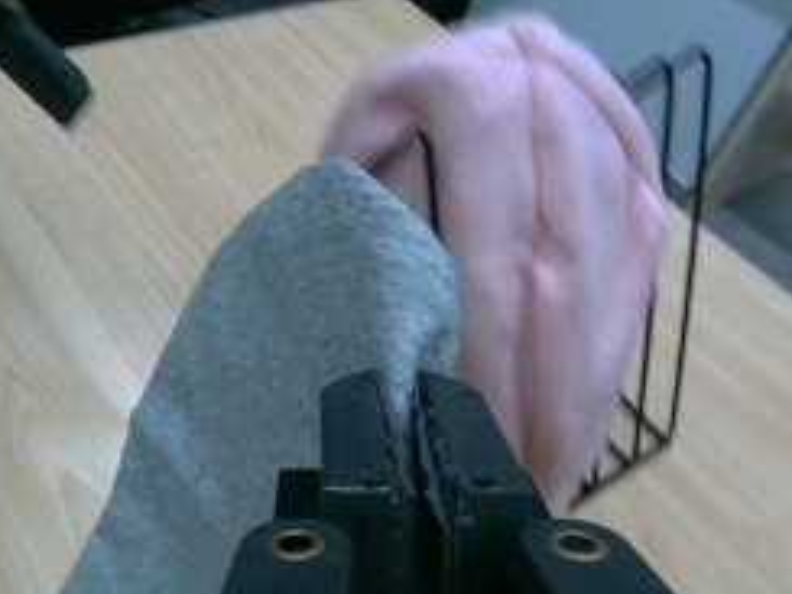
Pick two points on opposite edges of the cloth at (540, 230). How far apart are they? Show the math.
Real size ≈ 13.4 cm
Edge pixels: (424, 42), (625, 368)
Apparent size = sqrt((625 - 424)^2 + (368 - 42)^2) = 383 px
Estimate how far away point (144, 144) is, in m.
0.489
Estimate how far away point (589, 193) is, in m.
0.229
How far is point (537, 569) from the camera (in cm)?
6.5
